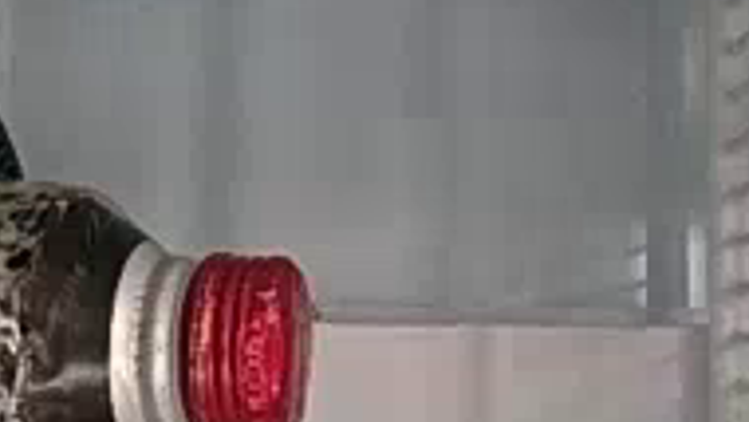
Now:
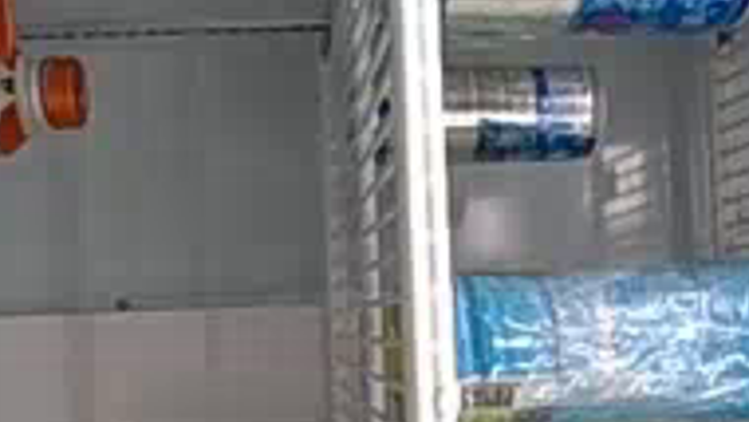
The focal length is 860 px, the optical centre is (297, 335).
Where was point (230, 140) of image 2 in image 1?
[522, 23]
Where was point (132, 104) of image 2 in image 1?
out of view
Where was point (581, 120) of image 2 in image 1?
out of view
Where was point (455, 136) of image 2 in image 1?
out of view
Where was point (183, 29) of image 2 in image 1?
out of view
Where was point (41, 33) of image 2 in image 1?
out of view
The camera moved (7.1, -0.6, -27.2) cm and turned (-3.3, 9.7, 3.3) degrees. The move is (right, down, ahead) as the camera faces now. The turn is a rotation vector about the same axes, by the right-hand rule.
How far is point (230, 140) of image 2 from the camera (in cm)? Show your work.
Same point in image 1: (522, 23)
Lens distortion: small
Corrected for the turn = (522, 23) rotated by (3.3, -9.7, -3.3) degrees = (356, -33)
Shift in y = -33 - 140 = -173 px
Pixels from centre = -33 - 335 = -368 px
Depth = (focal length * move down - pixels from centre * move ahead) / shift = (860 * (-0.6) - (-368) * (-27.2)) / (-173) = (-516 - 10009.6) / (-173) = -10525.6 / (-173) = 60.8 cm
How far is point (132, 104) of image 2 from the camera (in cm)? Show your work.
Same point in image 1: out of view, so can't triangulate
Estimated depth ~ 60.6 cm
